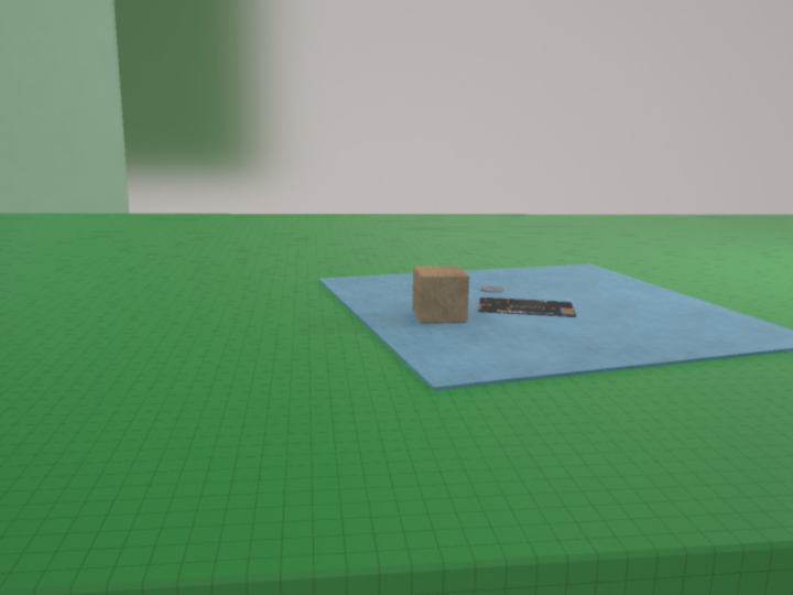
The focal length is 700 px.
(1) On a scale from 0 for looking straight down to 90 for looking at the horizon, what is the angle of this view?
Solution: 76 degrees
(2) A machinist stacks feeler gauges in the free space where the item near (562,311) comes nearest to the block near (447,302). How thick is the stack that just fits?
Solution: 0.7 inches
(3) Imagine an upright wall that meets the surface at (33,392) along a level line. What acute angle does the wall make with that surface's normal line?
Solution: 0 degrees
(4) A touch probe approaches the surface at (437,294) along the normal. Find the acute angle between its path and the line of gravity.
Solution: 90 degrees
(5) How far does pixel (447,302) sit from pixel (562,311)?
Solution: 4.6 inches
